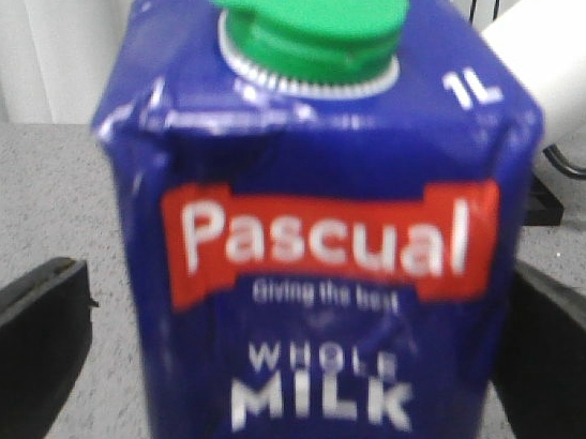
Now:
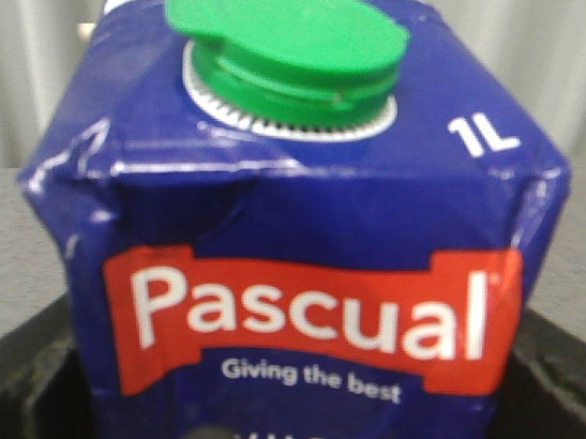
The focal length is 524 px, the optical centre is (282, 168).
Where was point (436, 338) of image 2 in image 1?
moved
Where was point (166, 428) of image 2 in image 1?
moved
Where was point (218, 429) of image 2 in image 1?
moved
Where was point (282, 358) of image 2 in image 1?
moved
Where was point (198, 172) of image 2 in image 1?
moved
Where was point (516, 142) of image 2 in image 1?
moved
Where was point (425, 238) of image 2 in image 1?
moved
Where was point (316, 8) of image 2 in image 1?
moved
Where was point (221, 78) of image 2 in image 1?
moved
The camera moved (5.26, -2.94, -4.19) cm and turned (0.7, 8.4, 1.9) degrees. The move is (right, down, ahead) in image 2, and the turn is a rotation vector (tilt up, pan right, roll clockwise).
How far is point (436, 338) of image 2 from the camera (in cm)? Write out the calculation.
Same point in image 1: it moved, so can't triangulate
Estimated depth ≈ 6.7 cm
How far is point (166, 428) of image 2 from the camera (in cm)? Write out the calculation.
Same point in image 1: it moved, so can't triangulate
Estimated depth ≈ 7.4 cm
